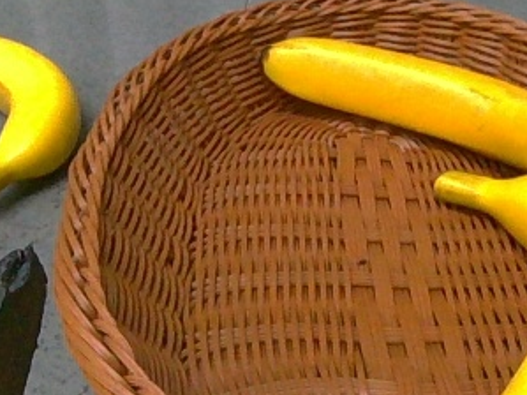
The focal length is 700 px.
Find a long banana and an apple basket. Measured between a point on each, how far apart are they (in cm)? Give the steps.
Long banana: pixel (485, 113), depth ~ 34.3 cm
Apple basket: pixel (302, 332), depth ~ 27.3 cm
Offset in the image plane ~ 12.7 cm
Depth offset = 34.3 - 27.3 = 7.0 cm
Distance = sqrt(offset in the image plane**2 + depth offset**2) = sqrt(12.7**2 + 7.0**2) = 14.5 cm
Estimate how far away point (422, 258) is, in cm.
30.8
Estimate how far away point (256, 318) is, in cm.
27.8
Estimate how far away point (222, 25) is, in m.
0.39
